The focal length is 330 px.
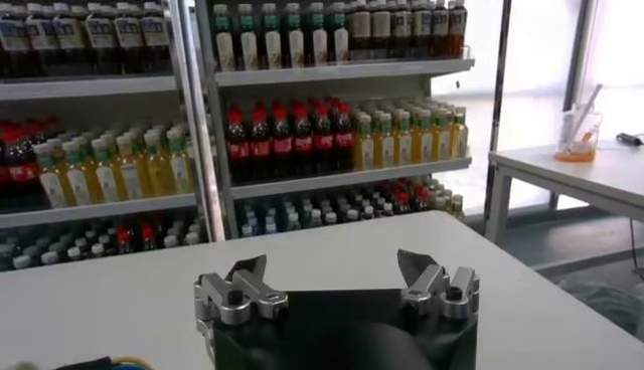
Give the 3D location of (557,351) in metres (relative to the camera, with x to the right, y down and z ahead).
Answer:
(0.229, 0.160, 0.326)

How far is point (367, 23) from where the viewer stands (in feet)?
3.541

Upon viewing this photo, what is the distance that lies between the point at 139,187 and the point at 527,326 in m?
1.052

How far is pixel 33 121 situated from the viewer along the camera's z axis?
1115 millimetres

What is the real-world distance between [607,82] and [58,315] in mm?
2838

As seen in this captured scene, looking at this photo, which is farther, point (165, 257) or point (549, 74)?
point (549, 74)

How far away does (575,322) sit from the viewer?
36.1 cm

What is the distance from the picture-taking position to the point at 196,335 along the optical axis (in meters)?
0.375

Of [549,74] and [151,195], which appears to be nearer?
[151,195]

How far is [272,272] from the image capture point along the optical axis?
488mm

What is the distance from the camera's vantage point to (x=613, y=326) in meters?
0.351

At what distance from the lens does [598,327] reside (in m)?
0.352

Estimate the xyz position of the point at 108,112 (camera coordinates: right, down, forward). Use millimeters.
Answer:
(-821, -290, 1246)

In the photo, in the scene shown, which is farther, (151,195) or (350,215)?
(350,215)

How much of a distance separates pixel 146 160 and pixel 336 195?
70.2cm

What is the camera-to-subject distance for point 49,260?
1.023 m

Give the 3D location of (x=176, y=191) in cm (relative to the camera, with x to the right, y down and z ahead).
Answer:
(-47.8, 0.8, 106.3)

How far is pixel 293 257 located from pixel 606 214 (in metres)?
2.648

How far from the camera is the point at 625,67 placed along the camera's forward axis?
6.883 feet

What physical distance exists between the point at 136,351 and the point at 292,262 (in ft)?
0.739

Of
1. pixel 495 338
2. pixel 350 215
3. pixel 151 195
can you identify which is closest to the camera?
pixel 495 338

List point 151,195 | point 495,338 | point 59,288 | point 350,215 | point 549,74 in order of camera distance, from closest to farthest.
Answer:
point 495,338, point 59,288, point 151,195, point 350,215, point 549,74

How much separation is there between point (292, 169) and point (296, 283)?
27.78 inches
